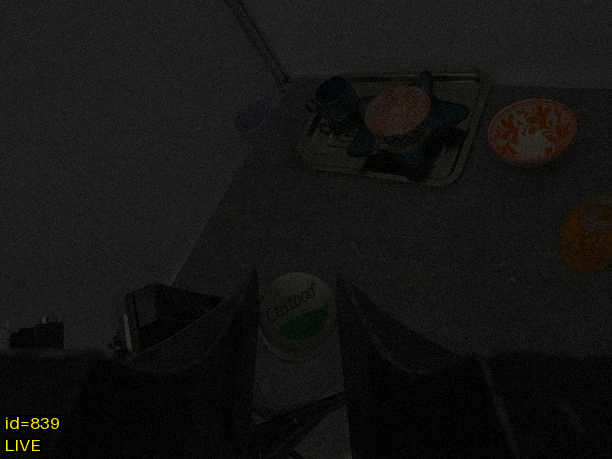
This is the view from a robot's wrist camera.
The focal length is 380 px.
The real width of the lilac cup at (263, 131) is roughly 76 mm.
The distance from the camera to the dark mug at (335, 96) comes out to 791 mm.
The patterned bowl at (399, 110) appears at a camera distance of 700 mm.
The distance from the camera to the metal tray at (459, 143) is 649 mm.
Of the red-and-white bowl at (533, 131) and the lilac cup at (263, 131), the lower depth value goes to the red-and-white bowl.
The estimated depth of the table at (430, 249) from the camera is 589 mm.
